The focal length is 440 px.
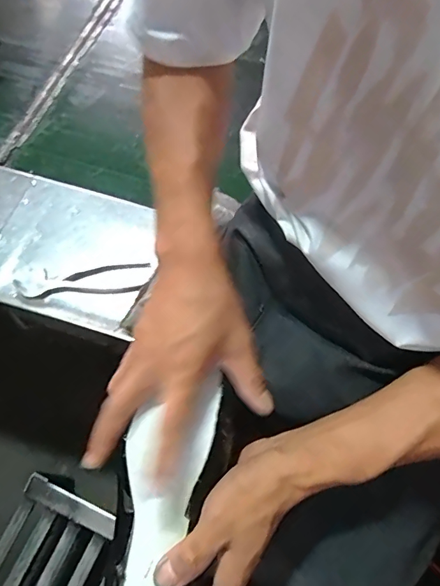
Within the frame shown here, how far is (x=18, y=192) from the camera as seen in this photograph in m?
0.72

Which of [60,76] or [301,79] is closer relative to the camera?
[301,79]

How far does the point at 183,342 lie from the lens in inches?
13.33

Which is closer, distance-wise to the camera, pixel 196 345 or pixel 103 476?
pixel 196 345

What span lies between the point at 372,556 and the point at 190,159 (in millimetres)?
396

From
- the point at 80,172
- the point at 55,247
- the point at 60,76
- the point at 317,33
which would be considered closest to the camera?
the point at 317,33

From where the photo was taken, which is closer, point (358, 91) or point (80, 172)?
point (358, 91)

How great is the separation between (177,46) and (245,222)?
18.0cm

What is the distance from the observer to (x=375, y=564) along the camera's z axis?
16.09 inches

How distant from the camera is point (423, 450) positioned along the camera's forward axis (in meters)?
0.35

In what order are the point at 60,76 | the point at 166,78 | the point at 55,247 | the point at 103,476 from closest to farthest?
the point at 166,78
the point at 55,247
the point at 60,76
the point at 103,476

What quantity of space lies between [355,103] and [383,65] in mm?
34

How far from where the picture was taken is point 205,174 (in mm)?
371

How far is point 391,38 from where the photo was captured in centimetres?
23.5

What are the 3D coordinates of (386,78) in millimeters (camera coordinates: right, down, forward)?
(96, -124, 254)

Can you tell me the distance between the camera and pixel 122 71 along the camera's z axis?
2.957ft

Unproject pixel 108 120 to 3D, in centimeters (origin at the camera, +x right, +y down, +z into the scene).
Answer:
(-21.2, -32.9, 83.4)

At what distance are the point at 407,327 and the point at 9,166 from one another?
712mm

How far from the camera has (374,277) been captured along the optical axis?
0.36 m

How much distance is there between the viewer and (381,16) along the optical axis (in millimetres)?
232

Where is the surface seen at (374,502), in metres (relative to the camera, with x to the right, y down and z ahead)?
(0.148, 0.201, 0.420)

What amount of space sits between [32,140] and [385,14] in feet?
2.39

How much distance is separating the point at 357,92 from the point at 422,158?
0.197ft
